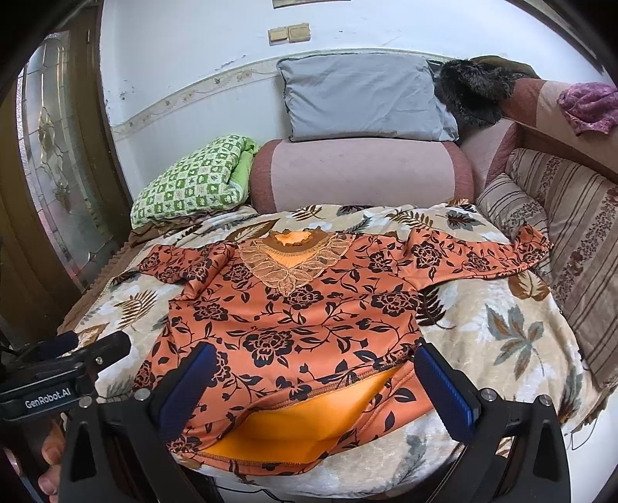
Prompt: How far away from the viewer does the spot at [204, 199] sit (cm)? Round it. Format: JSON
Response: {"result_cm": 66}

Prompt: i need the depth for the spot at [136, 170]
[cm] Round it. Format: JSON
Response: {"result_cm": 97}

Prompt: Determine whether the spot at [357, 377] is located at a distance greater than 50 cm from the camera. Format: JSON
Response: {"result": false}

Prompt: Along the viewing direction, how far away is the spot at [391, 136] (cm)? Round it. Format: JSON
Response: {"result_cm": 69}

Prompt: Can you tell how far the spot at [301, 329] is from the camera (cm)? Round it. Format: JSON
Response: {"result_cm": 33}

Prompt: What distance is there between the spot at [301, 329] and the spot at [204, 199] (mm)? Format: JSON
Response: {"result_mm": 555}

